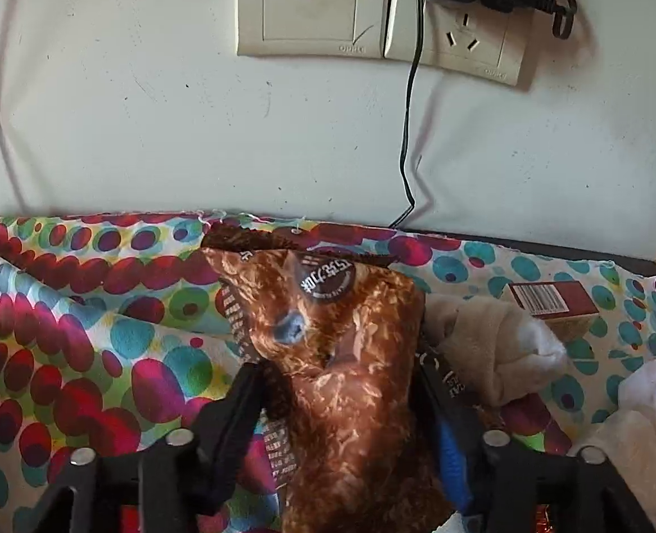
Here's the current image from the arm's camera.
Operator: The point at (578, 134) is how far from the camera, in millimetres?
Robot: 190 mm
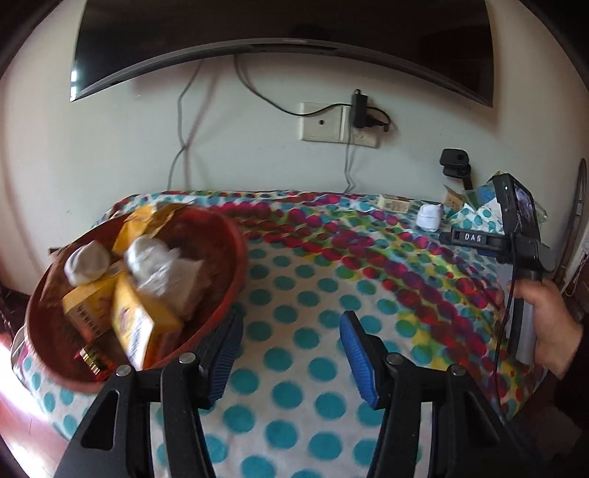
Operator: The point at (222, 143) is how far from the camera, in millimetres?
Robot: 434 mm
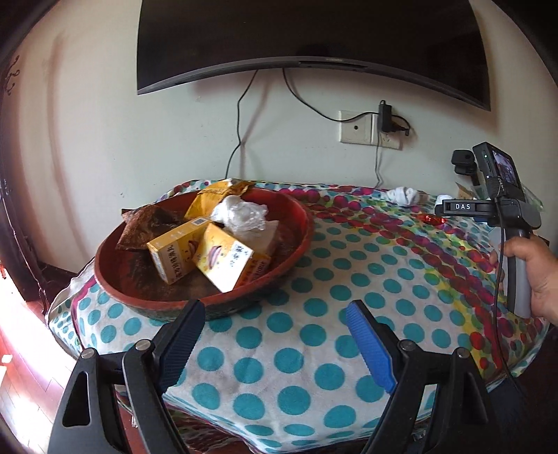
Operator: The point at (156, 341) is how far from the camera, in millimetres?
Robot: 71 mm
